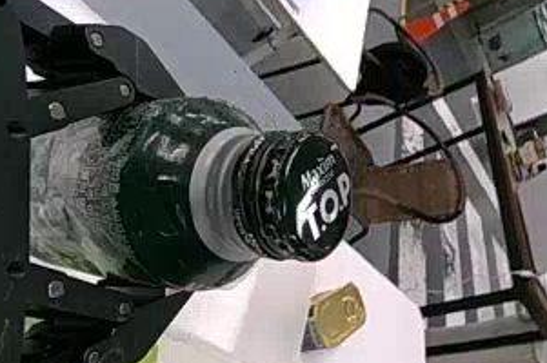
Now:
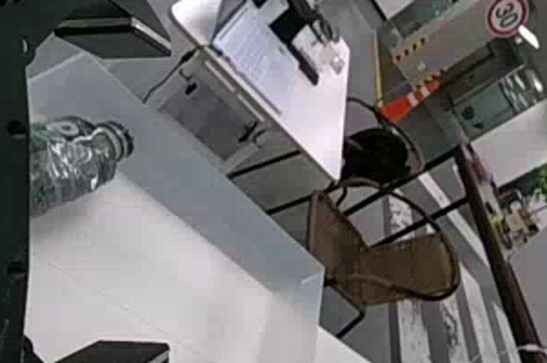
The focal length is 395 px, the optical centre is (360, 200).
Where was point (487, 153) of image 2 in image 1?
[509, 87]
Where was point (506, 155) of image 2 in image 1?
[528, 91]
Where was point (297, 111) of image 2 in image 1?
[316, 14]
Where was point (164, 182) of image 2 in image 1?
[178, 55]
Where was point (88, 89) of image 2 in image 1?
out of view
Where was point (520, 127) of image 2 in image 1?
out of view
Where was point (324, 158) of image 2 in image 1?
[341, 66]
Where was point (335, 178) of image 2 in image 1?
[351, 89]
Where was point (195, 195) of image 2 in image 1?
[209, 72]
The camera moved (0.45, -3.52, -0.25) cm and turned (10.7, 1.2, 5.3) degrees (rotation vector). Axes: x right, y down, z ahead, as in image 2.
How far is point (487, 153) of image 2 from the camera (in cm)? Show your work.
Match in image 1: (509, 87)
Lens distortion: small
Without the rotation = (509, 87) rotated by (-10.7, -1.2, -5.3) degrees = (487, 152)
Shift in y = 152 - 153 = -1 px, too small to triangulate
Depth by eye ~ 983.4 cm
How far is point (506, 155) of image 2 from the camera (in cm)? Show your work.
Match in image 1: (528, 91)
Lens distortion: small
Without the rotation = (528, 91) rotated by (-10.7, -1.2, -5.3) degrees = (506, 154)
Shift in y = 154 - 155 = -1 px, too small to triangulate
Depth by eye ~ 980.4 cm
